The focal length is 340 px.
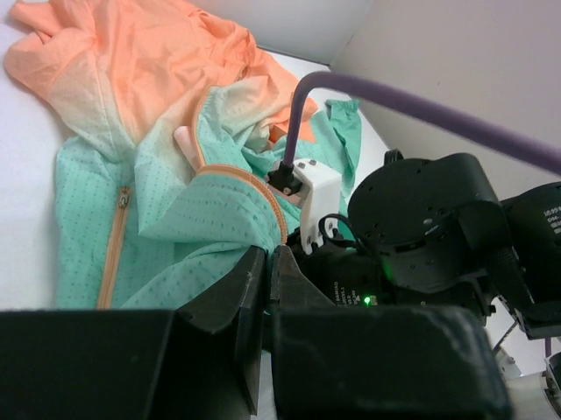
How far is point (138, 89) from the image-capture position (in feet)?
1.368

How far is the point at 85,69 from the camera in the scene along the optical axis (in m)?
0.358

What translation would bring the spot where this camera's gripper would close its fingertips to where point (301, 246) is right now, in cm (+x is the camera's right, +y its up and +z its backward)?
(2.3, -0.2, -8.7)

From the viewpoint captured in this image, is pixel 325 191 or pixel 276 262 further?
pixel 325 191

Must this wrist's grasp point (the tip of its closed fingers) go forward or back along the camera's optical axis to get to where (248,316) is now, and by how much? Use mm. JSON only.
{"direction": "back", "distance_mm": 75}

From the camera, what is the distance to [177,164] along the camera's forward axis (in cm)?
37.0

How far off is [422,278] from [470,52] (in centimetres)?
67.8

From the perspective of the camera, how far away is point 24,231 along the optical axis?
0.280 metres

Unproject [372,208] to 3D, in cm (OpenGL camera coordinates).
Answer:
(4.6, 0.5, -16.4)

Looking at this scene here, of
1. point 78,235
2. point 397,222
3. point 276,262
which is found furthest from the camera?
point 78,235

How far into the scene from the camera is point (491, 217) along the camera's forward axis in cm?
14.7

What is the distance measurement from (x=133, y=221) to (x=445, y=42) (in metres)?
0.709

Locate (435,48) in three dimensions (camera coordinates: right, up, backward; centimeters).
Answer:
(33.5, 36.3, -70.0)

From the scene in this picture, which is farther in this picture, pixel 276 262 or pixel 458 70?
pixel 458 70

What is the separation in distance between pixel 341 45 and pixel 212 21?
37.9 centimetres

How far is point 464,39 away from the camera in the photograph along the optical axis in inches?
25.84

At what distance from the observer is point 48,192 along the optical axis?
30.9 cm

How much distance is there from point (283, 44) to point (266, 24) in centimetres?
6.9

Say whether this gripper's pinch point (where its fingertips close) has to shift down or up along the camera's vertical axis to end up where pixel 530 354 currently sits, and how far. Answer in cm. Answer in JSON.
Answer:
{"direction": "down", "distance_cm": 20.8}

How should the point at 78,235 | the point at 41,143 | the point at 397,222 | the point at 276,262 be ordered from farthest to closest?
the point at 41,143 → the point at 78,235 → the point at 397,222 → the point at 276,262

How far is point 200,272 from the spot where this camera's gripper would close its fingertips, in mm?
34

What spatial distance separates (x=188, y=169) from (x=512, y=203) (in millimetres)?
306

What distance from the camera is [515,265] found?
0.159m

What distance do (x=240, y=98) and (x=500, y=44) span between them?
0.516 metres

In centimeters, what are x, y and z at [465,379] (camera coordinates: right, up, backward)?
(1.6, -1.4, -2.9)

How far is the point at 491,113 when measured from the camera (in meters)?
0.641

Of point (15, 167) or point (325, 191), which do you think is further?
point (15, 167)
